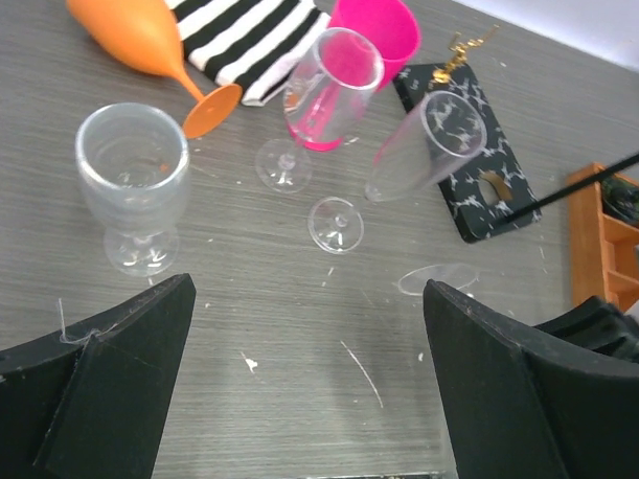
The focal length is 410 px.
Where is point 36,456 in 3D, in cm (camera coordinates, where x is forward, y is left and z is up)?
(6.7, 4.7, -3.6)

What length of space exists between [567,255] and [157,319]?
62.3 cm

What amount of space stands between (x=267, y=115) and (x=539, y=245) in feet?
1.351

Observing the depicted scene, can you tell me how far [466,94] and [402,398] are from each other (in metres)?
0.430

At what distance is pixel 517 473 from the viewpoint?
3.32 inches

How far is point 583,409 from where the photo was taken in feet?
0.206

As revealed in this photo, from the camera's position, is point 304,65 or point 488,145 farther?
point 488,145

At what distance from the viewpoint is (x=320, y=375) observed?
0.407 metres

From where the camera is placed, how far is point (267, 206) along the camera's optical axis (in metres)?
0.444

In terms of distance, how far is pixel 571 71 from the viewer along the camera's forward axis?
2.455 feet

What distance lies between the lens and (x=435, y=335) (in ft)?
0.445

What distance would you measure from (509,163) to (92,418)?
60.5cm

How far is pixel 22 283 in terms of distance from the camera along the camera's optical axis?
34.0 cm

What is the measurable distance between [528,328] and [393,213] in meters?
0.411

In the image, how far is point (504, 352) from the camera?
88 millimetres

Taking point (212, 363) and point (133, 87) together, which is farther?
point (133, 87)

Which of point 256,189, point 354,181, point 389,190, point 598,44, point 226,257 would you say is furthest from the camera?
point 598,44

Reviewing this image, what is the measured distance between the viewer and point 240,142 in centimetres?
45.7

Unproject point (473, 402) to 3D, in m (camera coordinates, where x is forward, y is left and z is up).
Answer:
(0.105, -0.039, -0.042)

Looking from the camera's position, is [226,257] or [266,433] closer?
[266,433]

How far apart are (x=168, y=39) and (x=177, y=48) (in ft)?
0.037

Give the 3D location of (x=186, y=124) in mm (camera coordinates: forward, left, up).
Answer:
(394, 129, 111)

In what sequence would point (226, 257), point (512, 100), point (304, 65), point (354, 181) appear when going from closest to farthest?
point (304, 65) < point (226, 257) < point (354, 181) < point (512, 100)
